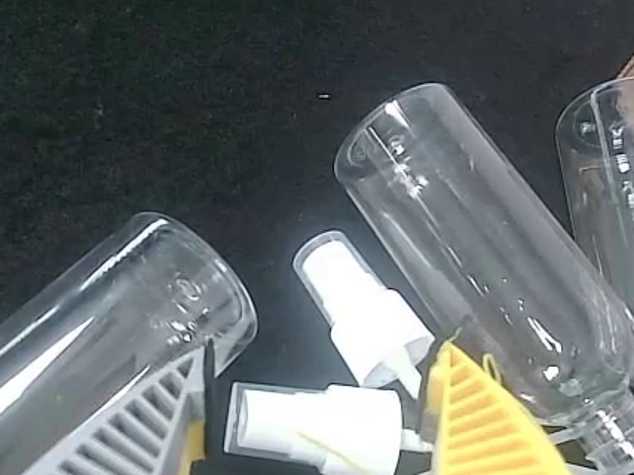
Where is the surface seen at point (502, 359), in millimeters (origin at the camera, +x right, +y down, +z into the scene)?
(48, 32, 174)

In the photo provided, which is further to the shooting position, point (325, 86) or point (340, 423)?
point (325, 86)

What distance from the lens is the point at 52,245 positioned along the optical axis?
0.194 meters

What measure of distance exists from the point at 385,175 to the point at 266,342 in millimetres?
58

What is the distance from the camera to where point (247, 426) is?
16.8cm

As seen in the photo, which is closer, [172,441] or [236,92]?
[172,441]

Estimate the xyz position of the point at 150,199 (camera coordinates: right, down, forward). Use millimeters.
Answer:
(-52, -12, 209)

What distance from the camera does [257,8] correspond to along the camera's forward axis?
0.265m

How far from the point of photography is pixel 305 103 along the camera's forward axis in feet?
0.799

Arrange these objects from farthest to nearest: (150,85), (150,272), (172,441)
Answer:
(150,85) > (150,272) > (172,441)

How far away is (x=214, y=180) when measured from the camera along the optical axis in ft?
0.714

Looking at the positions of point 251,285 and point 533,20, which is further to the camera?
point 533,20

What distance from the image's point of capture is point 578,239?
224 mm

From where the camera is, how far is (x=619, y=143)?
8.53 inches

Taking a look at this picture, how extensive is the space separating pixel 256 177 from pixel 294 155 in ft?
0.056

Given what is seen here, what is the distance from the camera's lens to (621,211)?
210 mm

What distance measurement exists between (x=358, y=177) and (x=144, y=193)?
2.62 inches

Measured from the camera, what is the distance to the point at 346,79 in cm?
25.4

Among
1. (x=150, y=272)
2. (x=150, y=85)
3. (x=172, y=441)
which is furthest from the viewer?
(x=150, y=85)

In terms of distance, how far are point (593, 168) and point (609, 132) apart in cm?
1.2

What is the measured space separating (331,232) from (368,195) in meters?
0.017

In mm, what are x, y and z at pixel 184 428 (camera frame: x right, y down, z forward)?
(-22, 32, 109)

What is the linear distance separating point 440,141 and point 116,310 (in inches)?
3.87
